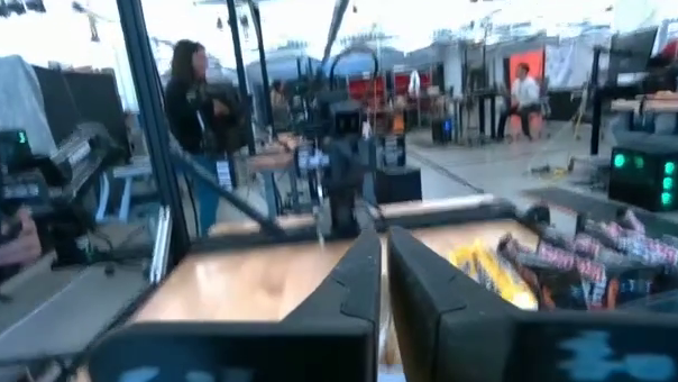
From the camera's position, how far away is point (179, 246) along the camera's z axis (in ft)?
2.46

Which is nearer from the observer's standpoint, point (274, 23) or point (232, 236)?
point (232, 236)

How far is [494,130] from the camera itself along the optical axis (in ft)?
15.37

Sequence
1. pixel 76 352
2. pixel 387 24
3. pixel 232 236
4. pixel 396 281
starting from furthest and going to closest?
pixel 387 24 → pixel 232 236 → pixel 76 352 → pixel 396 281

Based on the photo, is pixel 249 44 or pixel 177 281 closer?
pixel 177 281

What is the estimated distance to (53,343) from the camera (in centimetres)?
51.2

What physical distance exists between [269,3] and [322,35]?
0.65 metres

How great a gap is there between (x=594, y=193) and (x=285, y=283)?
123.10 inches

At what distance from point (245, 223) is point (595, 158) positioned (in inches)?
149.88

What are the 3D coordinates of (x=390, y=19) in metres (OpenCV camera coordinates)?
(0.616, -2.062, 4.374)

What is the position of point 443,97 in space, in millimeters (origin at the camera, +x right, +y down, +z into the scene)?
(1345, -1201, 4663)

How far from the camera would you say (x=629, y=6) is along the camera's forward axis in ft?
12.38

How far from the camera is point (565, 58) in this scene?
167.43 inches

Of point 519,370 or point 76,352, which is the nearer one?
point 519,370

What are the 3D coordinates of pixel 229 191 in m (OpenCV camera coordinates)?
(-0.247, 0.001, 0.826)

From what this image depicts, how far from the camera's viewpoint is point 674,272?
346mm

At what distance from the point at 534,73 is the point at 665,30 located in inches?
47.59

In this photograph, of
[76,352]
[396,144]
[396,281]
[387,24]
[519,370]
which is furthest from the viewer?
[387,24]

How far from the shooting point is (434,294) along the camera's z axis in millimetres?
66

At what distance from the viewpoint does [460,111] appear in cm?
469.8

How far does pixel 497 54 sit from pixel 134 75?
4.68 meters

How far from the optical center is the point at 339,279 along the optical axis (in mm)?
73

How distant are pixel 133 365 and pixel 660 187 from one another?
3.68m
